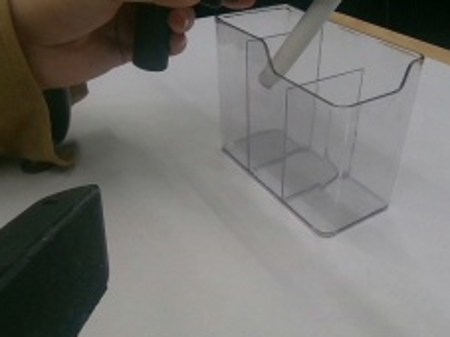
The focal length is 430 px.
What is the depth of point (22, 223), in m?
0.073
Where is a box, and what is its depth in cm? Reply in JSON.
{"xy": [314, 129], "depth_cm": 22.9}
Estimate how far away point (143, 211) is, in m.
0.278
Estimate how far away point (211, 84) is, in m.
0.454
